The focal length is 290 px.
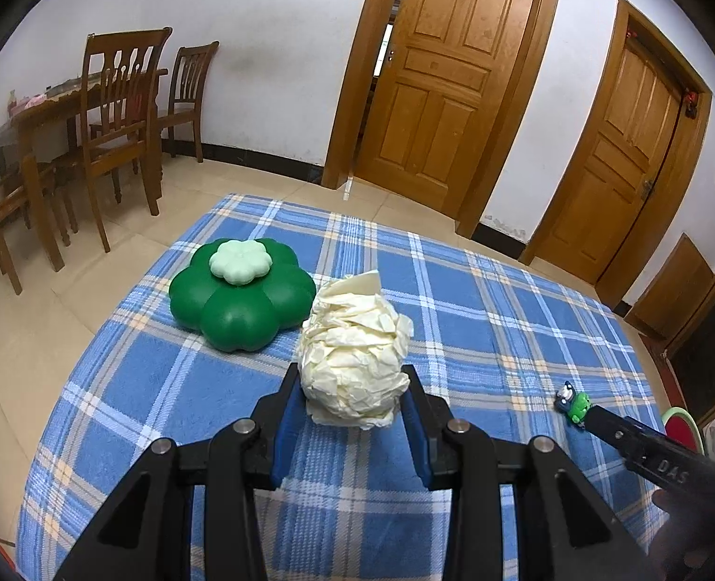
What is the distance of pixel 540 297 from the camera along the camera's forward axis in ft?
0.94

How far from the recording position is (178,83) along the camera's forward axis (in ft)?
4.61

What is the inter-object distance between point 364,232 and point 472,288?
0.12m

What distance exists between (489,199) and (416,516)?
1687 mm

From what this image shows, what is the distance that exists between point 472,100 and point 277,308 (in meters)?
1.81

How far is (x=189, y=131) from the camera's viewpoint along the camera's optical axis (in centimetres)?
167.0

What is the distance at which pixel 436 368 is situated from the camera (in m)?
0.18

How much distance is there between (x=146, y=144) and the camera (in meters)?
0.92

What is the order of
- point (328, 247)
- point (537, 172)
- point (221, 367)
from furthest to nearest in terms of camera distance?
1. point (537, 172)
2. point (328, 247)
3. point (221, 367)

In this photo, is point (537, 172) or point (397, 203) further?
point (397, 203)

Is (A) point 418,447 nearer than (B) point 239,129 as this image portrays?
Yes

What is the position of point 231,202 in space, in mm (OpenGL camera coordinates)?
(-136, 96, -283)

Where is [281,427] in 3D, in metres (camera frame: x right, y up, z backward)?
(-0.022, -0.039, -0.074)

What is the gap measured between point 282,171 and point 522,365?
188.3 centimetres

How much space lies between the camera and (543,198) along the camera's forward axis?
4.473ft

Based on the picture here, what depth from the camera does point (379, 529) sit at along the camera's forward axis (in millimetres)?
100

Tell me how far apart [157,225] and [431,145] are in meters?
1.64

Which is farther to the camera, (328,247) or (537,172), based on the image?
(537,172)

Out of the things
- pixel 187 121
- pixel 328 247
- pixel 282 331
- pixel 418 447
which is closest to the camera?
pixel 418 447

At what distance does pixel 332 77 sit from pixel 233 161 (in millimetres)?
930

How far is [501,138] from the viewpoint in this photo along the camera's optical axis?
1.26 m

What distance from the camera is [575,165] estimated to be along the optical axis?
118.3cm

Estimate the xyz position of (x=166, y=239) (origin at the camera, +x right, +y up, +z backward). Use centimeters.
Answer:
(-85.1, 23.1, -107.5)
